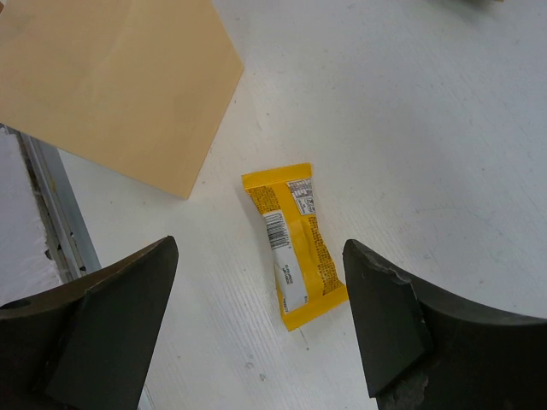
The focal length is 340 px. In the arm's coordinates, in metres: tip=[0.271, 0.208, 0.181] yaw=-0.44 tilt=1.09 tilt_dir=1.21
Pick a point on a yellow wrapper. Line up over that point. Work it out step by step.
Yellow wrapper: at (310, 289)
Spot straight below the gripper: (289, 261)
Gap right in the image ≈ 0.016 m
Gap up in the image ≈ -0.023 m
Image right, in the arm's axes = (cos(yaw), sin(yaw)) = (cos(-0.44), sin(-0.44)) = (0.905, -0.426)
Image up, in the arm's axes = (-sin(yaw), cos(yaw)) = (0.426, 0.905)
Move = gap right × image right + gap up × image up = 0.016 × (0.905, -0.426) + (-0.023) × (0.426, 0.905) = (0.005, -0.028) m
Goal = tip + move = (0.271, 0.208) + (0.005, -0.028) = (0.276, 0.180) m
Distance to move = √(0.005² + (-0.028)²) = 0.028 m
Already lined up (within 0.02 m)? 0.028 ≥ 0.02, so no
